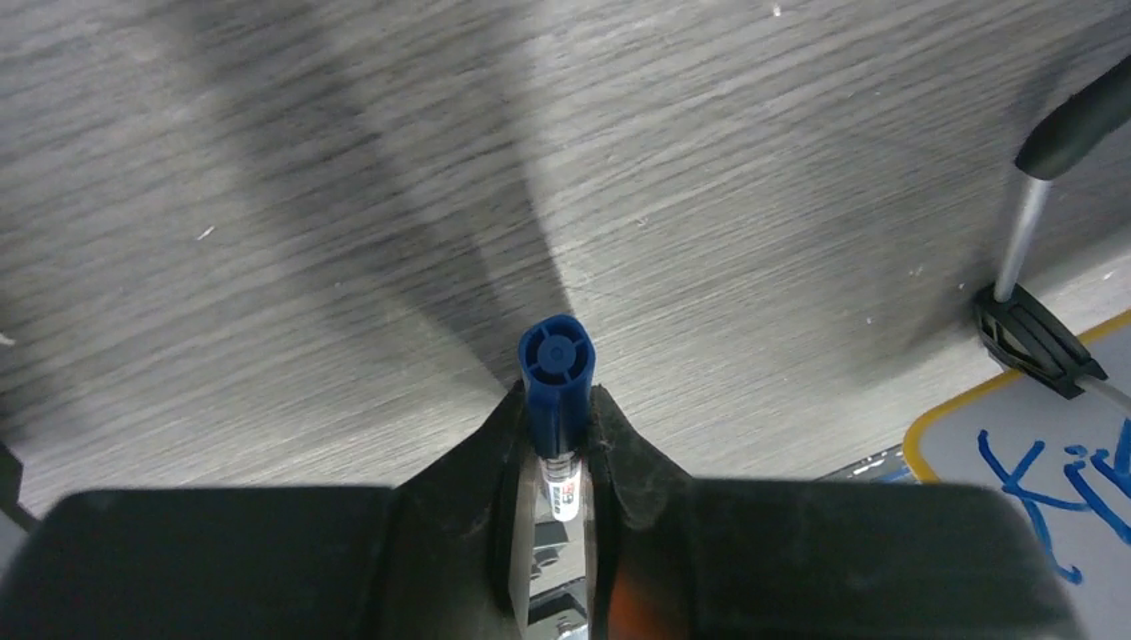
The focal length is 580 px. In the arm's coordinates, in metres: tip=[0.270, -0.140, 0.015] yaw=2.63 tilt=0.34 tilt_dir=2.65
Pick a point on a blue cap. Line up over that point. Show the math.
Blue cap: pixel (555, 346)
Where the gripper would land: (551, 383)
Error right in the picture ≈ -0.006 m
Error up in the picture ≈ 0.044 m
Picture right, in the arm's axes = (cos(yaw), sin(yaw)) = (cos(2.63), sin(2.63)) = (-0.872, 0.490)
Picture up, in the arm's axes = (-sin(yaw), cos(yaw)) = (-0.490, -0.872)
Move = error right * picture right + error up * picture up = -0.006 * (-0.872, 0.490) + 0.044 * (-0.490, -0.872) = (-0.016, -0.041) m
Goal = tip + move = (0.270, -0.140) + (-0.016, -0.041) = (0.254, -0.181) m
Length of the move = sqrt((-0.016)^2 + (-0.041)^2) = 0.044 m
Lined up already (within 0.02 m)? 0.044 >= 0.02, so no
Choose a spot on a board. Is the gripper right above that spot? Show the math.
Board: pixel (1038, 446)
Where the gripper would land: (551, 383)
Error right in the picture ≈ 0.148 m
Error up in the picture ≈ -0.041 m
Picture right, in the arm's axes = (cos(yaw), sin(yaw)) = (cos(2.63), sin(2.63)) = (-0.872, 0.490)
Picture up, in the arm's axes = (-sin(yaw), cos(yaw)) = (-0.490, -0.872)
Move = error right * picture right + error up * picture up = 0.148 * (-0.872, 0.490) + (-0.041) * (-0.490, -0.872) = (-0.109, 0.108) m
Goal = tip + move = (0.270, -0.140) + (-0.109, 0.108) = (0.161, -0.032) m
Length of the move = sqrt((-0.109)^2 + 0.108^2) = 0.153 m
Lined up (within 0.02 m)? 0.153 >= 0.02, so no
